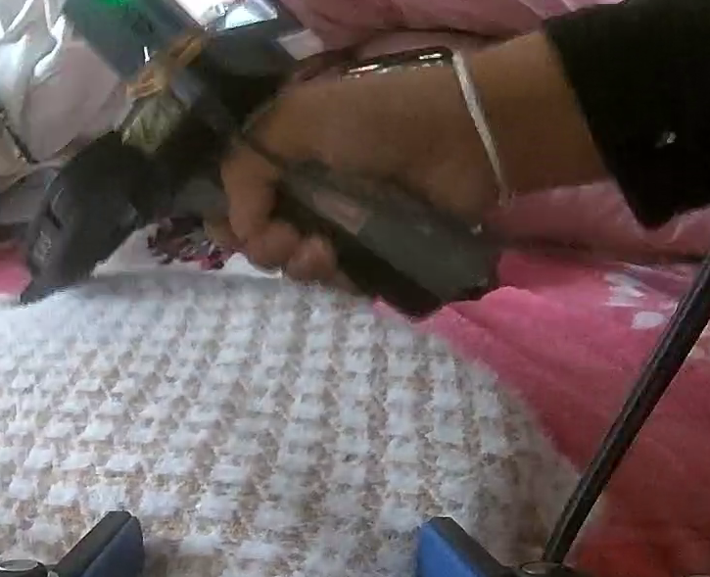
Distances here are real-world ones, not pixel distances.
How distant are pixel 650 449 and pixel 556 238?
20.2 centimetres

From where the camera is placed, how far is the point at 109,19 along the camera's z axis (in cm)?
23.0

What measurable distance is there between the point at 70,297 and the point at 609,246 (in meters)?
0.349

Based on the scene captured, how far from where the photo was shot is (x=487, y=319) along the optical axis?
1.361 feet

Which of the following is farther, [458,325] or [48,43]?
[48,43]

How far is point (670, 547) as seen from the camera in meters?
0.263

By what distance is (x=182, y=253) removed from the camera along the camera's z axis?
0.520 m

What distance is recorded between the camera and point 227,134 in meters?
0.235

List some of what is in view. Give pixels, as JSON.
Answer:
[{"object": "knitted sweater", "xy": [123, 428]}]

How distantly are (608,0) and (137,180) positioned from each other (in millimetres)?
316

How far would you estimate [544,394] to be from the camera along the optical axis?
0.340 meters

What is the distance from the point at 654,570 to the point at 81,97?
1.718 feet

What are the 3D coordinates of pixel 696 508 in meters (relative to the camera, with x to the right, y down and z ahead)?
(0.147, 0.089, 0.278)

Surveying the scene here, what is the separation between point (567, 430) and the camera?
318 millimetres

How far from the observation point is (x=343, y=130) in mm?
224

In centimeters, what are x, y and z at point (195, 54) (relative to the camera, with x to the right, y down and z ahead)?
(-4.9, -7.5, 22.1)
